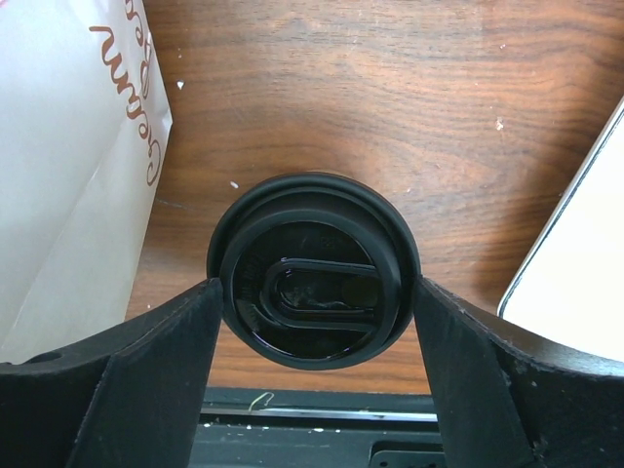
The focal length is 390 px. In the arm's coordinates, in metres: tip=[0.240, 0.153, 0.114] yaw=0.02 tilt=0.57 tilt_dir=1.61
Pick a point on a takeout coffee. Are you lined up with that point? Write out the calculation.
Takeout coffee: at (312, 283)
Where the gripper would land: (316, 282)
Gap right in the image ~ -0.001 m
Gap up in the image ~ 0.000 m
Image right, in the arm's axes = (cos(yaw), sin(yaw)) = (cos(0.02), sin(0.02)) = (1.000, 0.020)
Image up, in the arm's axes = (-sin(yaw), cos(yaw)) = (-0.020, 1.000)
Move = gap right * image right + gap up * image up = -0.001 * (1.000, 0.020) + 0.000 * (-0.020, 1.000) = (-0.001, 0.000) m
Goal = tip + move = (0.240, 0.153) + (-0.001, 0.000) = (0.239, 0.153) m
Length of the move = sqrt((-0.001)**2 + 0.000**2) = 0.001 m
Lined up (within 0.02 m)? 0.001 < 0.02, so yes
